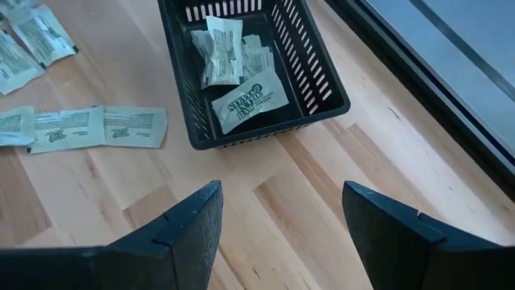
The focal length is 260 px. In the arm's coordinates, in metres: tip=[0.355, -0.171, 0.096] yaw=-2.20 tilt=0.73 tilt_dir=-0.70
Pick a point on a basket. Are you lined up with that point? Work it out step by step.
Basket: at (317, 76)
Going straight down, the gripper lands at: (267, 216)
Offset right in the image ≈ 0.037 m
Offset up in the image ≈ 0.104 m
Image right, in the arm's axes = (cos(yaw), sin(yaw)) = (cos(-2.20), sin(-2.20)) = (-0.589, -0.808)
Image up, in the arm's axes = (-sin(yaw), cos(yaw)) = (0.808, -0.589)
Move = offset right × image right + offset up × image up = 0.037 × (-0.589, -0.808) + 0.104 × (0.808, -0.589) = (0.062, -0.091) m
Target = tip + move = (0.355, -0.171) + (0.062, -0.091) = (0.417, -0.262) m
Length of the move = √(0.062² + (-0.091)²) = 0.110 m
Lined up (within 0.02 m)? 0.110 ≥ 0.02, so no
